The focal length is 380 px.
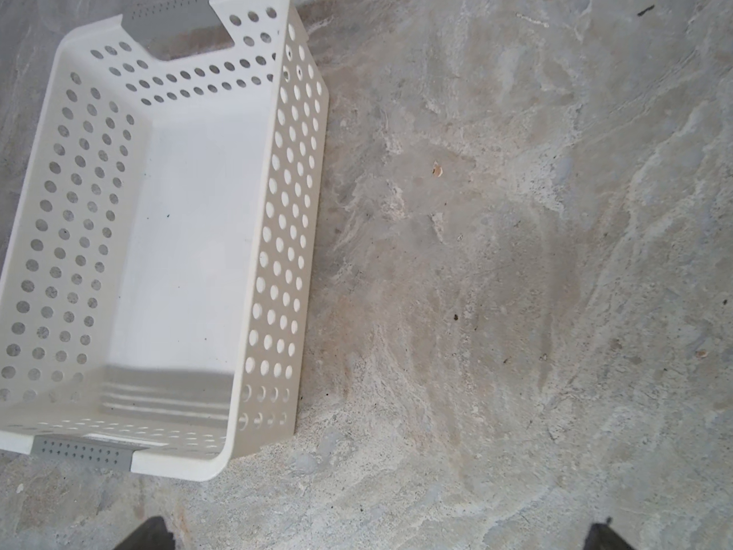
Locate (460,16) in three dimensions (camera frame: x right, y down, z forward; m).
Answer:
(0.078, -0.195, 0.331)

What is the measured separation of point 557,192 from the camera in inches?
10.33

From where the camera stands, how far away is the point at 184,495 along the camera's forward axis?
0.293m

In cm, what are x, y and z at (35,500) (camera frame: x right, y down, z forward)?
(-29.3, 18.7, 34.1)

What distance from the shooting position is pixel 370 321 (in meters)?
0.282

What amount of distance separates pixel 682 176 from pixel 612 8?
0.132 metres

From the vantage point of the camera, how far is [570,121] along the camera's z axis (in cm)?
27.4

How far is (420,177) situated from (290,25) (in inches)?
5.11

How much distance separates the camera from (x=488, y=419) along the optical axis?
0.235 m

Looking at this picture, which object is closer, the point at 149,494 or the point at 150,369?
the point at 149,494

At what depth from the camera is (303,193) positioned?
0.297 metres

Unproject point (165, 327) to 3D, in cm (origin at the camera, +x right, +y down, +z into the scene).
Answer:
(-17.3, 4.4, 34.2)

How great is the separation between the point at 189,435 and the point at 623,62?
39.6cm

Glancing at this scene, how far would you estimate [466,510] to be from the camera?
224 mm

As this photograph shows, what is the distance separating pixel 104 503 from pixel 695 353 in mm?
443

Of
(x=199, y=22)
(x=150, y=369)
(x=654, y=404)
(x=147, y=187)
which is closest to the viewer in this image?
(x=654, y=404)

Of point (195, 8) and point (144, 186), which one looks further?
point (144, 186)

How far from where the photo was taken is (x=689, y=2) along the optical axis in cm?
26.9

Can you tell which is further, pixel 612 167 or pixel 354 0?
pixel 354 0

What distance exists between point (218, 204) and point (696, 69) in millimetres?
371

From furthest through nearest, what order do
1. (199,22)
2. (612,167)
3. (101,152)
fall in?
1. (101,152)
2. (199,22)
3. (612,167)

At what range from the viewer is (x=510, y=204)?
0.892 feet

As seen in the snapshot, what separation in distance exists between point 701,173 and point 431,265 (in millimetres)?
176
